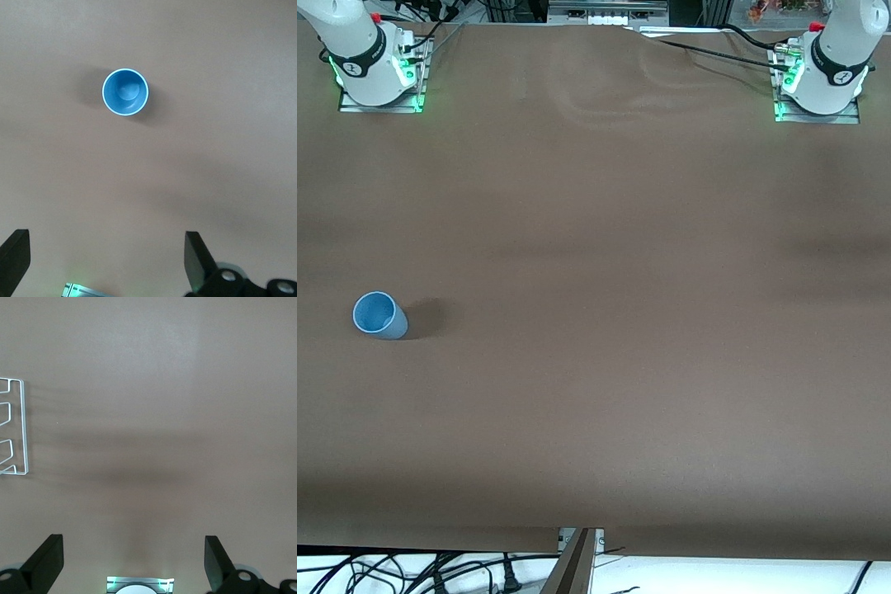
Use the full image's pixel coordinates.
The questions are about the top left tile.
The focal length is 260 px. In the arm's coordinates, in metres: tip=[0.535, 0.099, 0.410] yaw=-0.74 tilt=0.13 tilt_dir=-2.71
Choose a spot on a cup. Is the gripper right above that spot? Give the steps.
Cup: at (125, 92)
Going straight down, the gripper lands at: (129, 123)
Error right in the picture ≈ -0.008 m
Error up in the picture ≈ 0.067 m
Picture right, in the arm's axes = (cos(yaw), sin(yaw)) = (cos(-0.74), sin(-0.74)) = (0.738, -0.674)
Picture up, in the arm's axes = (-sin(yaw), cos(yaw)) = (0.674, 0.738)
Move = error right × picture right + error up × picture up = -0.008 × (0.738, -0.674) + 0.067 × (0.674, 0.738) = (0.039, 0.055) m
New position = tip + move = (0.535, 0.099) + (0.039, 0.055) = (0.574, 0.154) m
Length of the move = √(0.039² + 0.055²) = 0.067 m
Lined up (within 0.02 m)? 0.067 ≥ 0.02, so no
